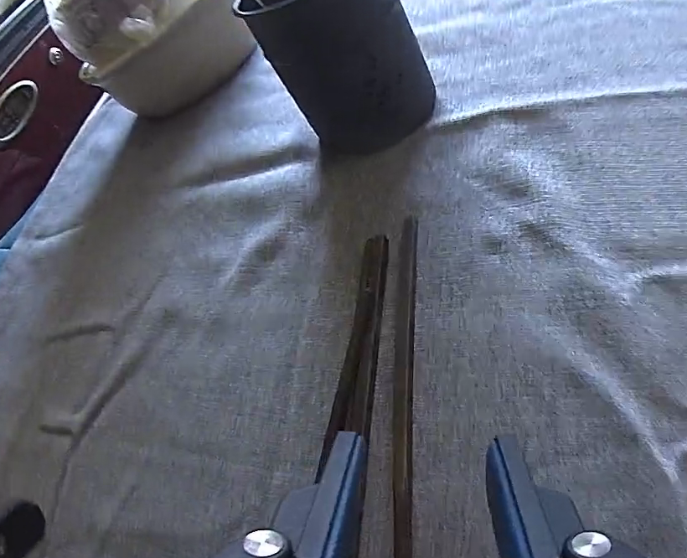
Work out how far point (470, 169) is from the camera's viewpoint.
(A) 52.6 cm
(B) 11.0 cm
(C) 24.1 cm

C

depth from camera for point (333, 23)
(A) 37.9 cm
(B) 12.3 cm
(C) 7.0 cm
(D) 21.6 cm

D

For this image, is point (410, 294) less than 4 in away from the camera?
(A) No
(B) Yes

A

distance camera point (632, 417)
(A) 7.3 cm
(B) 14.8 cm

B

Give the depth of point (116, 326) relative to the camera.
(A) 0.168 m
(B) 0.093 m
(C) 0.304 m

C

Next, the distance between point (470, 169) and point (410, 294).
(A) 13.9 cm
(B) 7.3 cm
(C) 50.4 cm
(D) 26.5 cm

B

